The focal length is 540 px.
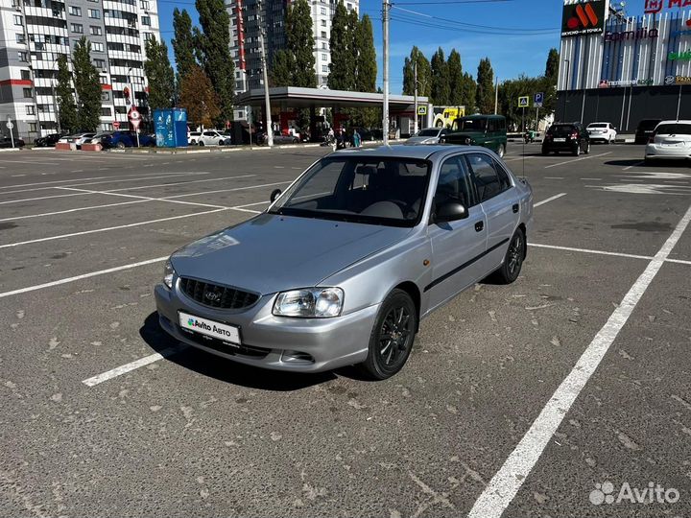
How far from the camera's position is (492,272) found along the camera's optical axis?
534cm

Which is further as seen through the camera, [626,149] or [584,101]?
[584,101]

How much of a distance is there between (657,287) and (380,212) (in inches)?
132

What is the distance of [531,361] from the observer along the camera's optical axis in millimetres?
3912

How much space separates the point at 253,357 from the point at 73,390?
4.16 ft

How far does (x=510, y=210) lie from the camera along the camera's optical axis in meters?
5.32

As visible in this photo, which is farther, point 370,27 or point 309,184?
point 370,27

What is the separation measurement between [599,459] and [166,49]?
82746 millimetres

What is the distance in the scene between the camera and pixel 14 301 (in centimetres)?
531

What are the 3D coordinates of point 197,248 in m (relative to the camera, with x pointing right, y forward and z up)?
(-1.07, 3.91, 0.07)

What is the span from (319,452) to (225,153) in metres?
37.1

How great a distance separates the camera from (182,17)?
69.2 metres

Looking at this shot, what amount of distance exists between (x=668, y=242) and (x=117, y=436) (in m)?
7.61

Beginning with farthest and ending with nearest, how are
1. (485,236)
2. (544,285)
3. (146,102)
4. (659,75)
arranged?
(146,102) > (659,75) > (544,285) > (485,236)

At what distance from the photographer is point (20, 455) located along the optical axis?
2.83 m

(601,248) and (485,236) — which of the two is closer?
(485,236)

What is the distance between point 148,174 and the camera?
2042 centimetres

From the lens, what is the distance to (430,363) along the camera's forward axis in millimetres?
3893

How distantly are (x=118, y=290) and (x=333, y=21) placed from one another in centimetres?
7177

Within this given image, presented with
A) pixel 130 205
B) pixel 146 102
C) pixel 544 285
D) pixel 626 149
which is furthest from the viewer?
pixel 146 102

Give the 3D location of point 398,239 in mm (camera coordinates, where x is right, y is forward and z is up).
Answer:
(366, 3707, 135)

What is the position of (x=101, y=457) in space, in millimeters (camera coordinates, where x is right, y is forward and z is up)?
(-1274, 2816, -1034)

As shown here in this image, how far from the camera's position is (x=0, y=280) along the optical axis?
6.05m
